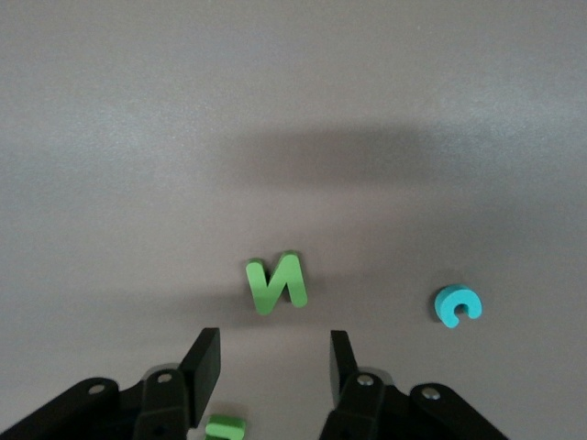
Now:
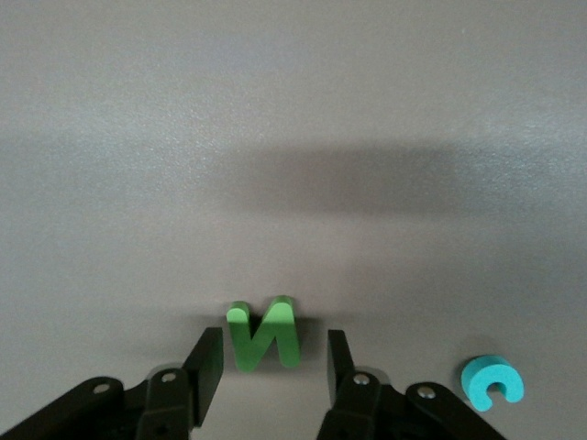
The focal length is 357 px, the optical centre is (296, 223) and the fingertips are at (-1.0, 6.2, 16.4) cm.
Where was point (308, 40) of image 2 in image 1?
[296, 40]
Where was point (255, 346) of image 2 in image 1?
[271, 291]
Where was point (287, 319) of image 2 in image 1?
[295, 269]
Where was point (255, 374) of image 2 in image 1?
[271, 315]
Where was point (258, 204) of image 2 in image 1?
[264, 177]
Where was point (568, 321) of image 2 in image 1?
[513, 253]
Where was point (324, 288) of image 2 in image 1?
[322, 241]
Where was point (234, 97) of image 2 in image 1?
[239, 90]
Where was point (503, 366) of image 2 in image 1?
[466, 290]
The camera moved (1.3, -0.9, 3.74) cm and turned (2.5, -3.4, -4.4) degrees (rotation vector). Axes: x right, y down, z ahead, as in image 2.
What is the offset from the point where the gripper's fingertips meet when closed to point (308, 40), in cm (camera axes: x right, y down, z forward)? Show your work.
In image 1: (296, 40)
Lens distortion: small
Corrected for the turn = (296, 40) rotated by (-2.5, 3.4, 4.4) degrees = (330, 60)
Disparity in x = 330 − 308 = 22 px
Pixels from centre = 330 − 296 = 34 px
Depth = (focal length × move right − pixels from centre × move ahead) / disparity = (357 × 1.3 − 34 × 3.74) / 22 = (464.1 − 127.16) / 22 = 336.94 / 22 = 15.3 cm
Right of the camera = (x − centre x) × depth / focal length = (308 − 296) × 15.3 / 357 = 0.5 cm
Down from the camera = (y − centre y) × depth / focal length = (40 − 223) × 15.3 / 357 = -7.8 cm
Offset = (right, down, depth) − fingertips = (0.5, -7.8, 15.3) − (-1.0, 6.2, 16.4) = (1.5, -14.0, -1.1) cm
Between the fingers? no
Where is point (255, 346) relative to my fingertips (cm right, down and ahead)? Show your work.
In image 1: (271, 291)
Lens distortion: small
Corrected for the turn = (271, 291) rotated by (-2.5, 3.4, 4.4) degrees = (286, 306)
Disparity in y = 306 − 346 = -40 px
Pixels from centre = 306 − 223 = 83 px
Depth = (focal length × move down − pixels from centre × move ahead) / disparity = (357 × (-0.9) − 83 × 3.74) / (-40) = (-321.3 − 310.42) / (-40) = -631.72 / (-40) = 15.8 cm
Right of the camera = (x − centre x) × depth / focal length = (255 − 296) × 15.8 / 357 = -1.8 cm
Down from the camera = (y − centre y) × depth / focal length = (346 − 223) × 15.8 / 357 = 5.4 cm
Offset = (right, down, depth) − fingertips = (-1.8, 5.4, 15.8) − (-1.0, 6.2, 16.4) = (-0.8, -0.8, -0.6) cm
Between the fingers? yes
